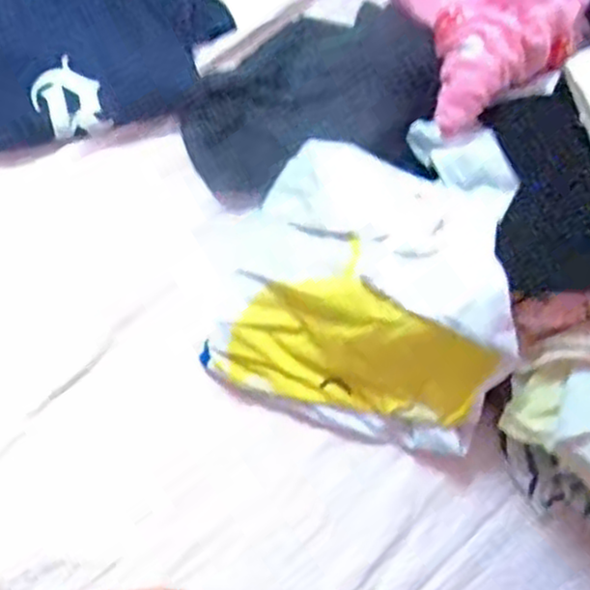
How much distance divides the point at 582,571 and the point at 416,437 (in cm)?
14.6

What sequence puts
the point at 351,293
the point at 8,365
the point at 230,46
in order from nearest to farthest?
the point at 351,293, the point at 8,365, the point at 230,46

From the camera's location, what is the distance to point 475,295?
47.0cm

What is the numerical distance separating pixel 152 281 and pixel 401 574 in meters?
0.274

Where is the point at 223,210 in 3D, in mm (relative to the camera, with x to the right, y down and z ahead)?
(-57, -68, 592)

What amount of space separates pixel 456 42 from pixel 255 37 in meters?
0.185

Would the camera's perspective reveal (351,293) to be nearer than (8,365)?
Yes

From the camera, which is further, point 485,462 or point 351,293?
point 485,462

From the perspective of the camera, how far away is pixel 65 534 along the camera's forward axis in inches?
19.85

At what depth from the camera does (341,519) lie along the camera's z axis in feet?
1.717

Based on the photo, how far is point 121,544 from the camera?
19.88 inches

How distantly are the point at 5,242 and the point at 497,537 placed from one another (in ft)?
1.385

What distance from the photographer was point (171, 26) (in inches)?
24.59

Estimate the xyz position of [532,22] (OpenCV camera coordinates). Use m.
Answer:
(0.178, -0.204, 0.560)

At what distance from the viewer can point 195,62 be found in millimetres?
617

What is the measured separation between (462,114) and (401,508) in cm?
28.8

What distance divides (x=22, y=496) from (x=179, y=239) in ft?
0.703

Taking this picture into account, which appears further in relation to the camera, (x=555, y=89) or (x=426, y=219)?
(x=555, y=89)

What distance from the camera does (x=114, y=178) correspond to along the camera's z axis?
0.582m

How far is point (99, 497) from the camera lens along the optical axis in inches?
20.27

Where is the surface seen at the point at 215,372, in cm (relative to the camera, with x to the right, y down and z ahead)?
(-5.7, 5.6, 53.8)

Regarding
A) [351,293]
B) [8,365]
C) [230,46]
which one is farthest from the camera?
[230,46]

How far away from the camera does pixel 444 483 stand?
21.17 inches
